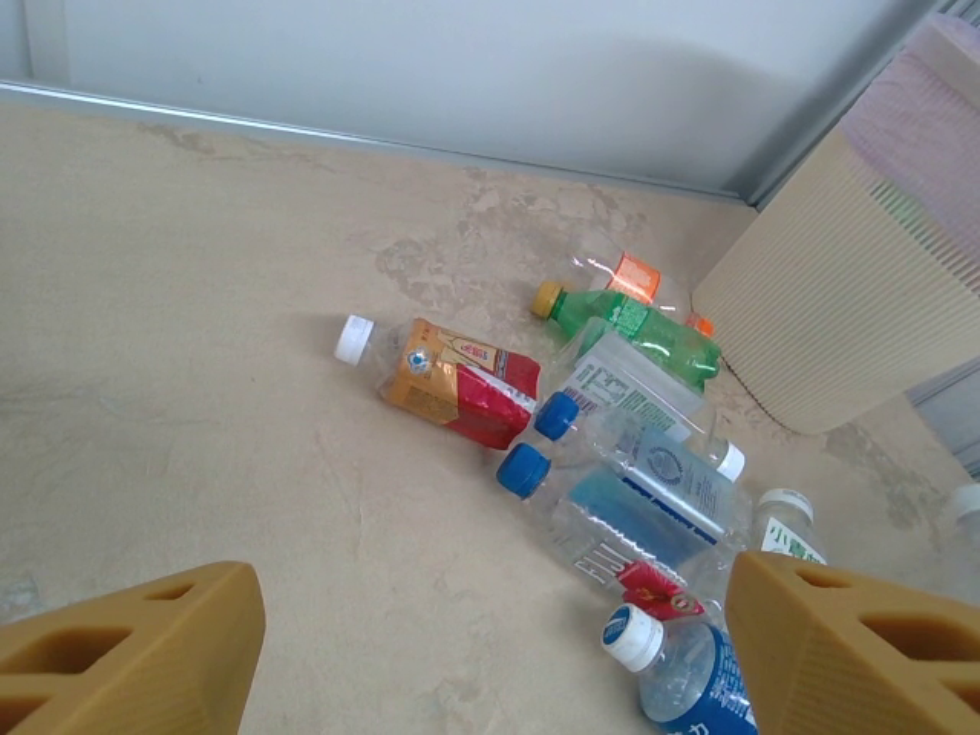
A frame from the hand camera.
The horizontal offset in the image from the tool tip to the blue label @ (723, 711) is 12 centimeters to the right.
The gripper is lined up with the white cap @ (631, 634) once it moves 8 centimeters to the right and 20 centimeters down.
The left-right offset of the yellow cap @ (548, 290) with respect to the end effector is 5 centimeters to the right.
For the jaws to point directly at the blue label @ (723, 711), the camera frame direction is down.
To line up with the green bottle @ (682, 351), the gripper must shift right.
